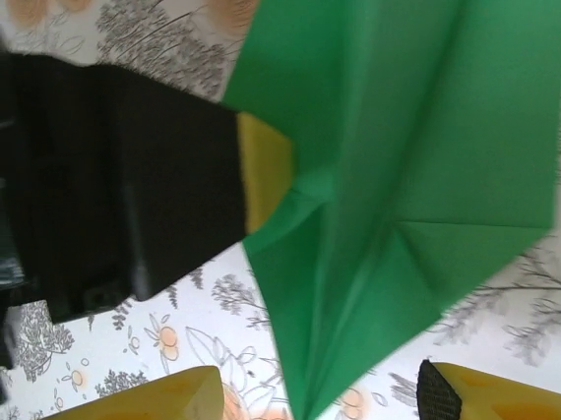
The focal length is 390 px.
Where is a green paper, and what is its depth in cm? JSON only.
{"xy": [416, 107], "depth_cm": 12.9}
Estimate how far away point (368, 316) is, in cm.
14.7
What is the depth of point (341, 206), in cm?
13.6
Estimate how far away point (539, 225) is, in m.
0.125
